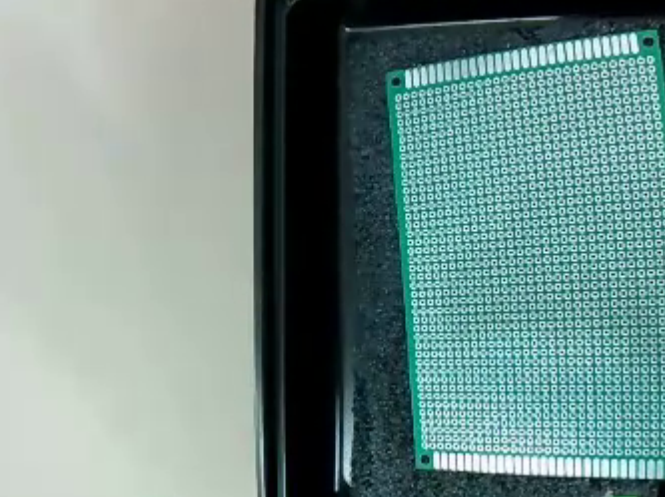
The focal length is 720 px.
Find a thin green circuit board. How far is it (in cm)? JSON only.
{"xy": [532, 154], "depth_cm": 19.1}
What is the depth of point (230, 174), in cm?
25.9
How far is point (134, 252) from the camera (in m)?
0.286
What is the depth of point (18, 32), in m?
0.306
